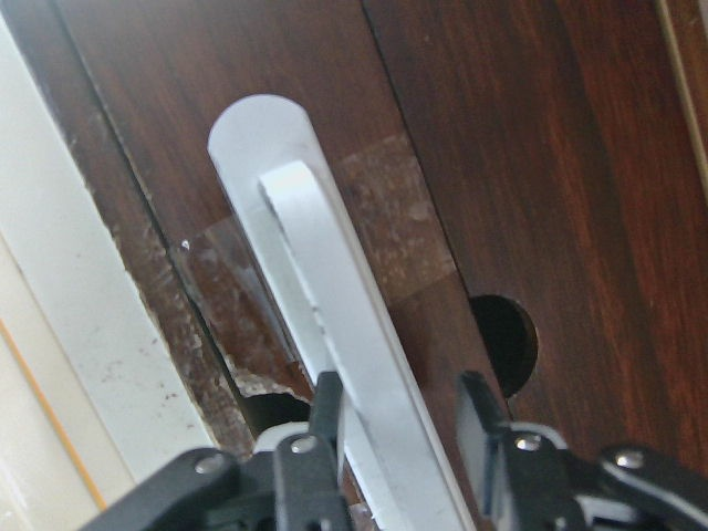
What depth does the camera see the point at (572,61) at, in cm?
~16.8 cm.

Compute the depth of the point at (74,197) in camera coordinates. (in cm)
~14.6 cm.

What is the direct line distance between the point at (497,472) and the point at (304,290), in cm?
~5.9 cm.

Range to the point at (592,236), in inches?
~7.0 in.

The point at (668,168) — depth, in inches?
~7.1 in.

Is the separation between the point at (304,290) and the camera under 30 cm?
Yes.

